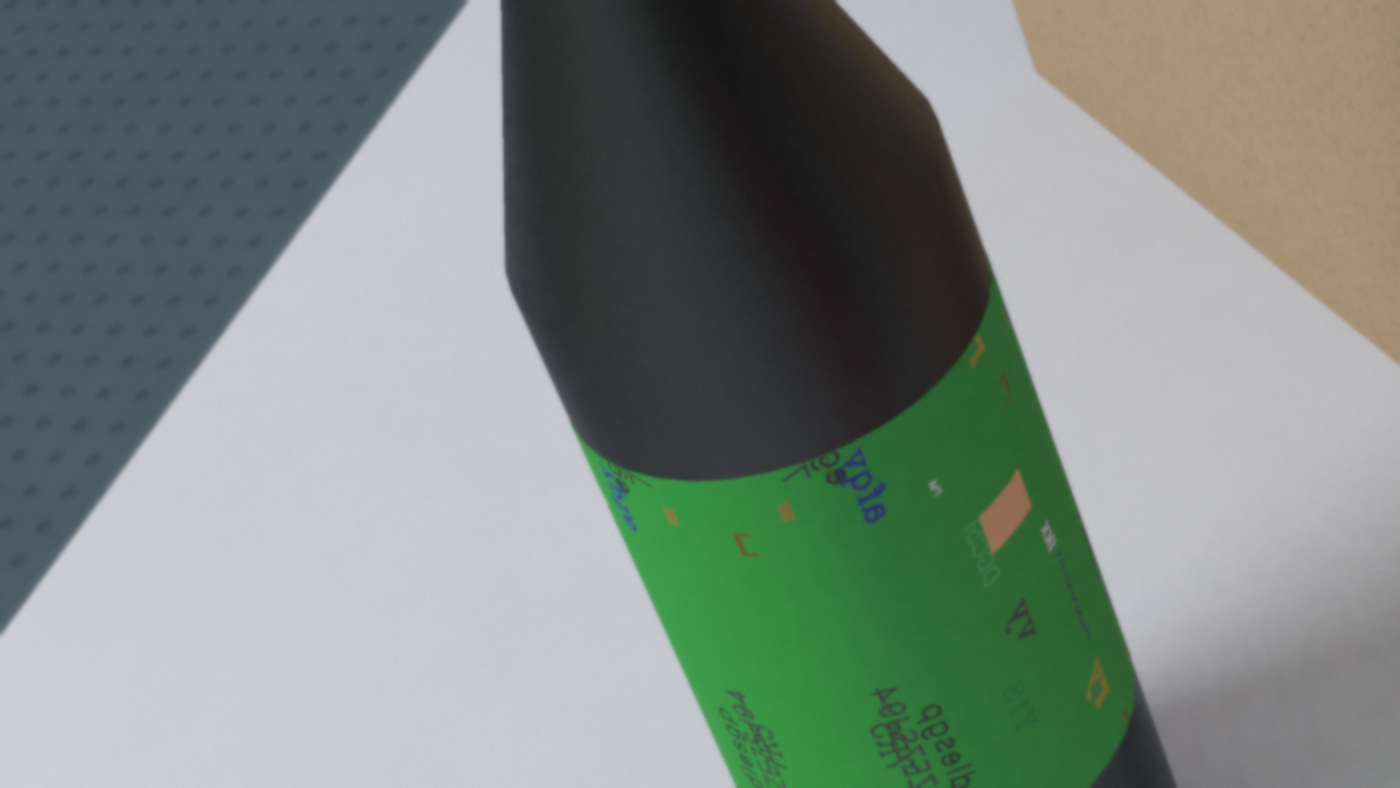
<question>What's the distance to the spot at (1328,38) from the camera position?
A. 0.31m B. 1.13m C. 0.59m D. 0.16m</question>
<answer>C. 0.59m</answer>
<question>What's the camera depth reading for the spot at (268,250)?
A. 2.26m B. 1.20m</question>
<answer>A. 2.26m</answer>
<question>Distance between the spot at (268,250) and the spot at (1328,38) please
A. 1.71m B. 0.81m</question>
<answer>A. 1.71m</answer>
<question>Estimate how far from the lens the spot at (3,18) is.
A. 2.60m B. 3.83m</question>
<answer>A. 2.60m</answer>
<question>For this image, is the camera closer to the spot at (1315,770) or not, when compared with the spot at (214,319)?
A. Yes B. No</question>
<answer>A. Yes</answer>
